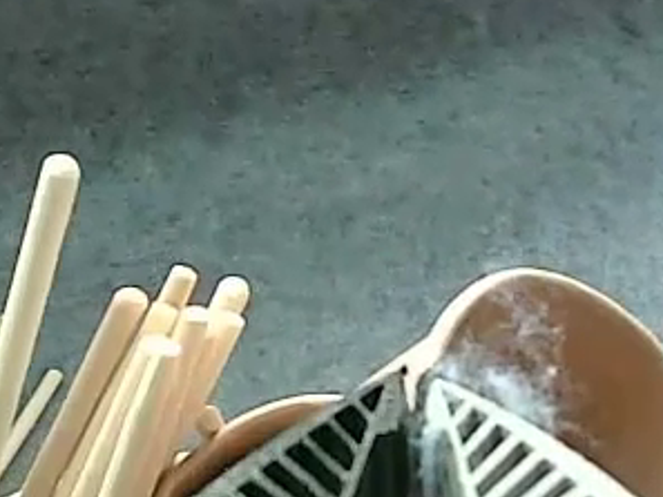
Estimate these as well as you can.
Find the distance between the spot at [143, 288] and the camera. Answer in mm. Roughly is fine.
406
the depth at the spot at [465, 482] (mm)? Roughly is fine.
110
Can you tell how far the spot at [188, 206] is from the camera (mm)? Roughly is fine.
434
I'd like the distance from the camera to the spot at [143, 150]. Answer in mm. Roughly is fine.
444
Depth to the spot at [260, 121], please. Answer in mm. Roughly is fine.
472
